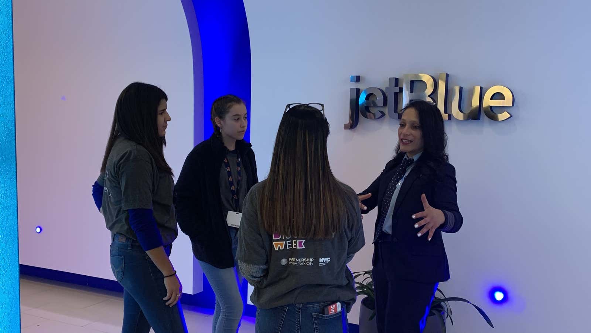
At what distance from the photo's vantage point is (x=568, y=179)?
9.02 ft

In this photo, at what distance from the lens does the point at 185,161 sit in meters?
2.56

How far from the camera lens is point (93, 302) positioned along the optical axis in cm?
427

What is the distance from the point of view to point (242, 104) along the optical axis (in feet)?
8.77

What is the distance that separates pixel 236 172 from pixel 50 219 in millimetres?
3058

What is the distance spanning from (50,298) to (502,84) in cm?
433

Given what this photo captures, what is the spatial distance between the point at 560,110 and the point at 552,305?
3.94ft

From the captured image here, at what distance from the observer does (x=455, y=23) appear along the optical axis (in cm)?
299

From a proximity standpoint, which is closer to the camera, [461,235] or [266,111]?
[461,235]

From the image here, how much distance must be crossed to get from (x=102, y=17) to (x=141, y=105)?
281 centimetres

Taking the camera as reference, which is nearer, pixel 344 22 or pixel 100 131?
pixel 344 22

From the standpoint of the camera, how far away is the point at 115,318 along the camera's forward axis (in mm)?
3889

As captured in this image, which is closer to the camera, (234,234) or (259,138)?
(234,234)

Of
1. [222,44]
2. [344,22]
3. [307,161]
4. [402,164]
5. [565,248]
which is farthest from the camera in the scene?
[222,44]

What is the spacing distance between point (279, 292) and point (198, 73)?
9.23ft

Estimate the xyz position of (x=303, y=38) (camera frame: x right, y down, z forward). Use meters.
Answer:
(0.06, -0.99, 3.52)

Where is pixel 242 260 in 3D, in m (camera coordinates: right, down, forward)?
(-0.18, 0.32, 1.58)

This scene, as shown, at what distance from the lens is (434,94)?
10.0 ft

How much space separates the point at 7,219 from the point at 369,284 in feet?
7.63

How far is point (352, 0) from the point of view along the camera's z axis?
10.8 feet

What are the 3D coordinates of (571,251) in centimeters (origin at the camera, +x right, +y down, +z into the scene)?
(168, 51, 277)

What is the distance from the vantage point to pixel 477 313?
9.99 ft

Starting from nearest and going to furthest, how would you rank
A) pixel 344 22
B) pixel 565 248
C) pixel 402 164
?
pixel 402 164 < pixel 565 248 < pixel 344 22
